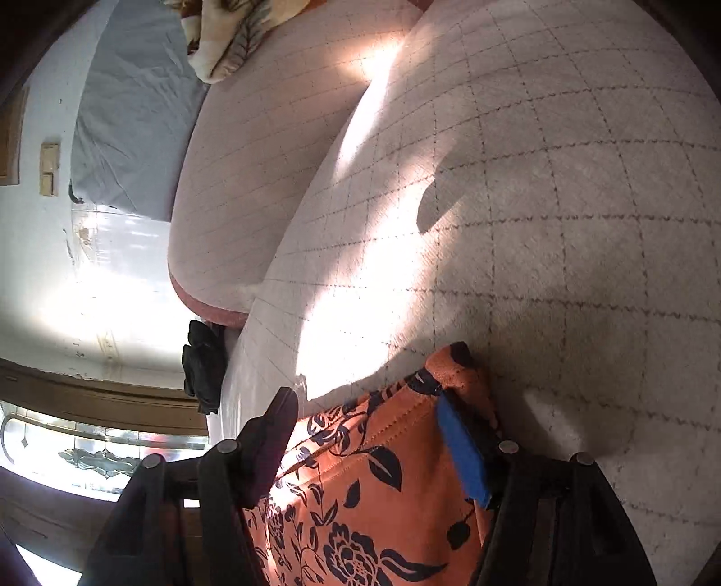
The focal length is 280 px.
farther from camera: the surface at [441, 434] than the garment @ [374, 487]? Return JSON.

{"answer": false}

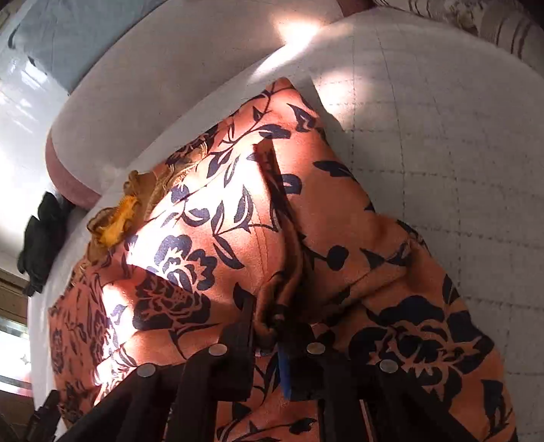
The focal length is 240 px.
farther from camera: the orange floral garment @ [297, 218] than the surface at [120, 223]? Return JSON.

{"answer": false}

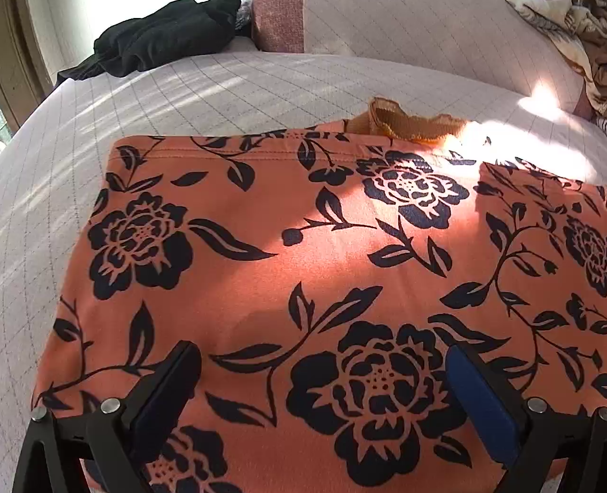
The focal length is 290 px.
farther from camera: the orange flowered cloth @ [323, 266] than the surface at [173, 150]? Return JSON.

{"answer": false}

